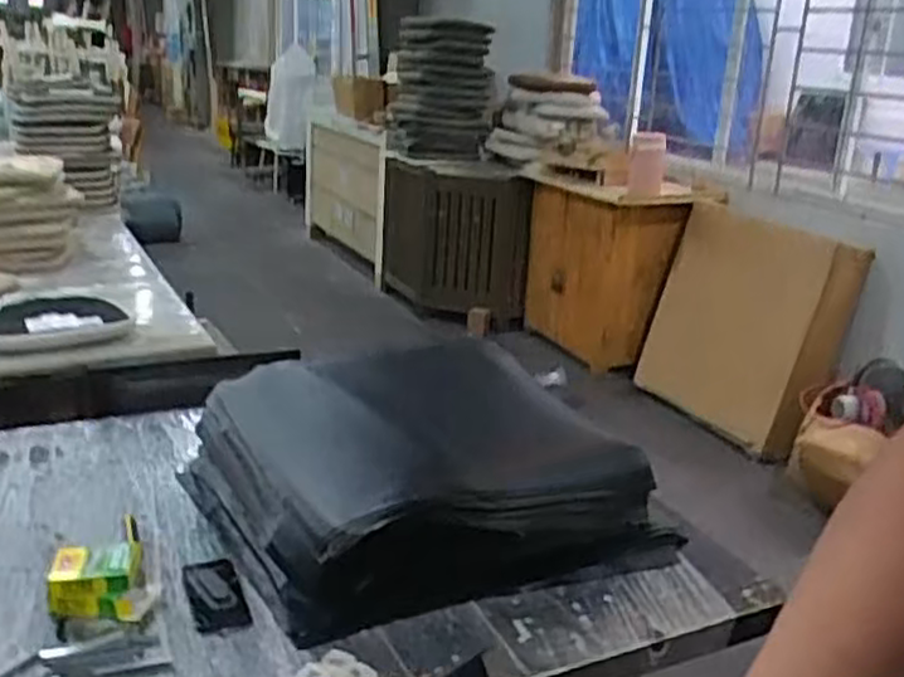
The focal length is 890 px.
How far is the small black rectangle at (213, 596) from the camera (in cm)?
135.9
